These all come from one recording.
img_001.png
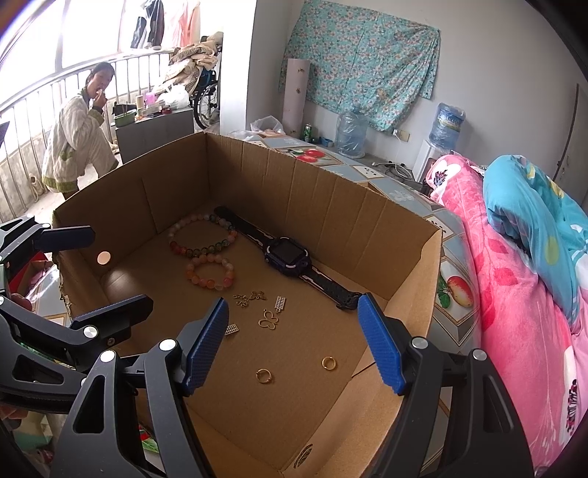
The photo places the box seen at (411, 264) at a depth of 0.7 feet.
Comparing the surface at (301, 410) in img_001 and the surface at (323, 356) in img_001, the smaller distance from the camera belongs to the surface at (301, 410) in img_001.
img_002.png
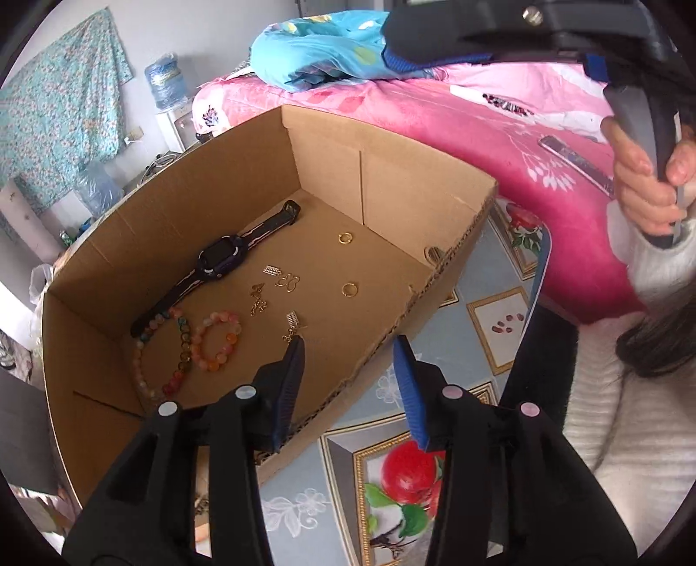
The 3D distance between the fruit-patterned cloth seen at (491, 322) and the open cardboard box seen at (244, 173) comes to 0.9 feet.
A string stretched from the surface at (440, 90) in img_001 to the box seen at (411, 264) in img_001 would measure 6.9 feet.
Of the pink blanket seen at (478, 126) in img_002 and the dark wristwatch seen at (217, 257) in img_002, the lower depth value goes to the dark wristwatch.
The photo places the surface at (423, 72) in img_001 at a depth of 4.2 feet.
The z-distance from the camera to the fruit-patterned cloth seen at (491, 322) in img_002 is 0.7 feet.
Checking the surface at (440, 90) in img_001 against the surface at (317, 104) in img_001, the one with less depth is the surface at (440, 90) in img_001.
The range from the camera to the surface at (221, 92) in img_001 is 5.2 feet.
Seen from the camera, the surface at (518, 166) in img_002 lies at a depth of 1.0 feet.
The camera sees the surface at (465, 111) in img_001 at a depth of 4.2 feet.
